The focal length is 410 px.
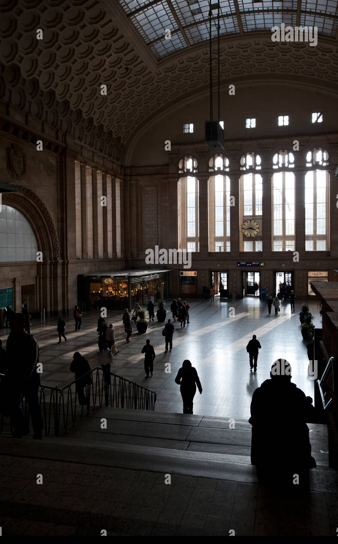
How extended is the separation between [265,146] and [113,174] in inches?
490

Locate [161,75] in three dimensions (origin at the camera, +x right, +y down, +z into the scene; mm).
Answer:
(-540, -14611, 30544)

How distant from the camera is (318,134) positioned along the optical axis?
104 ft

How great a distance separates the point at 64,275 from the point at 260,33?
20962 millimetres

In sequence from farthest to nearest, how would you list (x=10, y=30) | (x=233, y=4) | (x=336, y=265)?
(x=336, y=265) > (x=233, y=4) > (x=10, y=30)

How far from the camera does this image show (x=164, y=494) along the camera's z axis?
344cm

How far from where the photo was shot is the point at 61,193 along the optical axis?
2507 centimetres

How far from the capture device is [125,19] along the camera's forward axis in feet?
76.8

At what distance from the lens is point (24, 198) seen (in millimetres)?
22247

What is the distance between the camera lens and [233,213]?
1330 inches

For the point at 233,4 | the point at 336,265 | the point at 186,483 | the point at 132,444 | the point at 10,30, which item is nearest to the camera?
the point at 186,483

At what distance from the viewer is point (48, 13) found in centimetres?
1962

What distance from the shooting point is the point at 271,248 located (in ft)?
109

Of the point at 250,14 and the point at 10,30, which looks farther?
the point at 250,14

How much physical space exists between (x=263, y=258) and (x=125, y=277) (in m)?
13.0

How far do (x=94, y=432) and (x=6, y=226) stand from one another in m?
17.1

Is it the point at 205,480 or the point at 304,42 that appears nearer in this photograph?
the point at 205,480

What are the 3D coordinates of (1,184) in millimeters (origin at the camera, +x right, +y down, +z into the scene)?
(-4961, -2577, 12114)

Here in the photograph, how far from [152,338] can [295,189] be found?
68.8ft

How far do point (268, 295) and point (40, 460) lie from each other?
2357cm

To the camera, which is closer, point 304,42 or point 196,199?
point 304,42

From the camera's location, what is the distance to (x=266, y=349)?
1535 centimetres

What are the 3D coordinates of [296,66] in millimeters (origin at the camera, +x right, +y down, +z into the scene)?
(9548, -15396, 30798)
